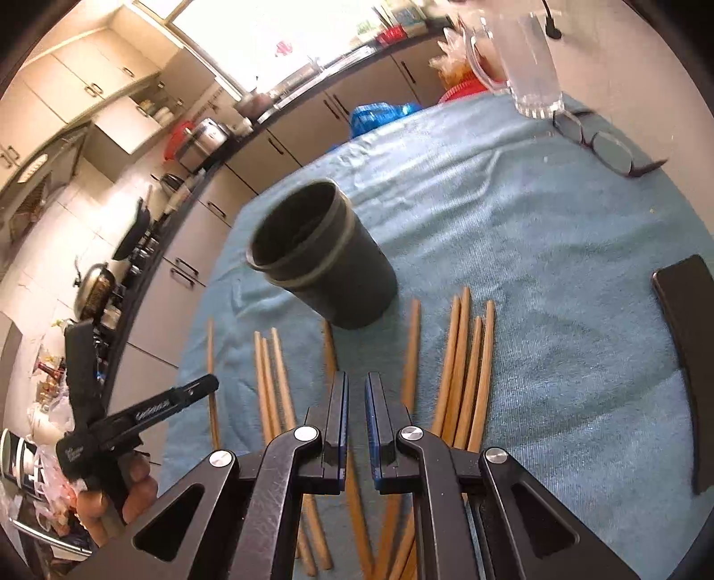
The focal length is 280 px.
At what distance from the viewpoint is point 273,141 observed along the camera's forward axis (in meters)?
1.23

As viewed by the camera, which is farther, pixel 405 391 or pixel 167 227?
pixel 167 227

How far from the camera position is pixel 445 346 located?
184 mm

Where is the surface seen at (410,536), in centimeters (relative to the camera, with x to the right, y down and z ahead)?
(3.6, 14.0, 12.2)

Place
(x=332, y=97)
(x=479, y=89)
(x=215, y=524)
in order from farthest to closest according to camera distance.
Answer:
(x=332, y=97), (x=479, y=89), (x=215, y=524)

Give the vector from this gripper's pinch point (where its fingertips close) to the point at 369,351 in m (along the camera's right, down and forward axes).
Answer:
(0.013, -0.002, 0.087)

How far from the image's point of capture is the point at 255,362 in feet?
0.93

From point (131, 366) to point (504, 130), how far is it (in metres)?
1.16

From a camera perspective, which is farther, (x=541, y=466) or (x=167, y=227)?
(x=167, y=227)

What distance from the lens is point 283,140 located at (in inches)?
48.63

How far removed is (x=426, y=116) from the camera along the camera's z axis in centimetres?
36.6

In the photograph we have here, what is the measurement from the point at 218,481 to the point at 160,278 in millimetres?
1134

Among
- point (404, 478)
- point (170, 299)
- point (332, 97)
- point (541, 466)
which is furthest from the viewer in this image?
point (332, 97)

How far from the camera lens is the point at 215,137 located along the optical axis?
1.23 meters

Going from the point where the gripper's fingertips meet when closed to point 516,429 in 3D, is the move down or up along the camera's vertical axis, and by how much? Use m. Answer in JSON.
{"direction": "down", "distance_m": 0.036}

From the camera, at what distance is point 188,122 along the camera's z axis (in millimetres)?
1357

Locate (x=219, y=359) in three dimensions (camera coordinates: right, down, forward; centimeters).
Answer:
(-17.5, 6.8, 32.9)

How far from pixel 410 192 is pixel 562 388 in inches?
9.79

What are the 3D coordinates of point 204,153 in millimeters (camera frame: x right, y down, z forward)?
(-851, -893, 1226)

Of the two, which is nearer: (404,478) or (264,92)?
(404,478)

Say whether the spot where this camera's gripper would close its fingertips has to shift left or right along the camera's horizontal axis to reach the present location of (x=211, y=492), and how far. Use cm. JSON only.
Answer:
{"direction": "left", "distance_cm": 3.7}

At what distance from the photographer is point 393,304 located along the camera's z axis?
8.91 inches

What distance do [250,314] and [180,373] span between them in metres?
0.18

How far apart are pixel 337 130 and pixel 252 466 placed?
4.833ft

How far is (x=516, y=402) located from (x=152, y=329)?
3.601 ft

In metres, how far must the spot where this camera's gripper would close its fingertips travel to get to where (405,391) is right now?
0.07

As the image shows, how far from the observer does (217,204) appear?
49.08 inches
